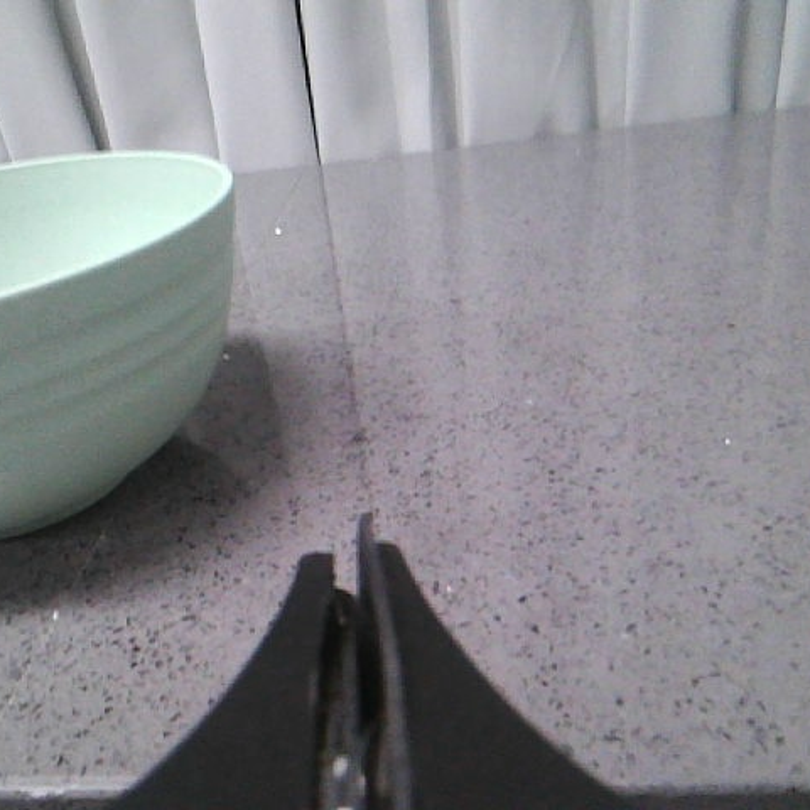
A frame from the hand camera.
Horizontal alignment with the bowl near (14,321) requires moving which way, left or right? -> left
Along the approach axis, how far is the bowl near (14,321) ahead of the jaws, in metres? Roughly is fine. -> 0.10
